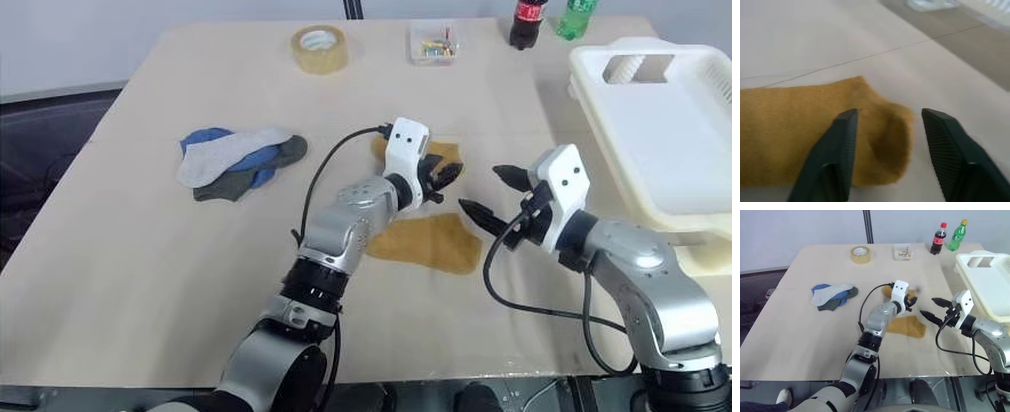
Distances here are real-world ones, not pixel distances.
point (768, 120)–point (883, 135) distance - 8 centimeters
the mustard sock seen at (803, 126)–point (869, 114) distance - 5 centimeters
point (910, 43)–point (845, 123) distance - 23 centimeters
point (835, 95)–point (895, 142) distance - 7 centimeters
